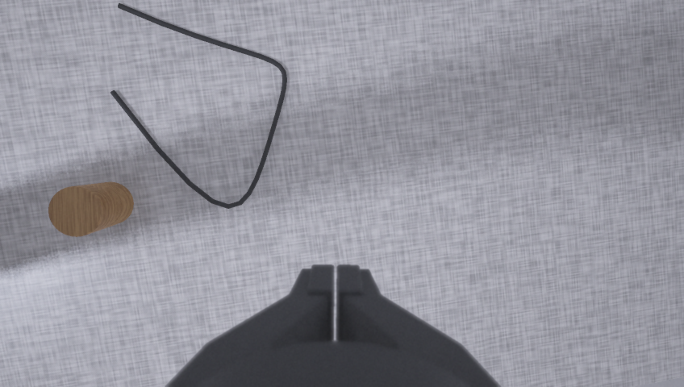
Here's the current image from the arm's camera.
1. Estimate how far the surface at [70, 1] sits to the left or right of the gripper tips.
I'd say 22.6 cm left.
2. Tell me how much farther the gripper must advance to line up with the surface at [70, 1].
Close to 26.6 cm.
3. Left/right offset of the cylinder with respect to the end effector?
18.5 cm left, roughly.
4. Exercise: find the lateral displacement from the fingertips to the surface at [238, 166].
Best guess: 9.0 cm left.
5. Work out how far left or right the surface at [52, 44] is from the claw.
24.2 cm left, approximately.
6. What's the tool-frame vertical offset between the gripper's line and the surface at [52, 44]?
Shift 10.7 cm up to line up.
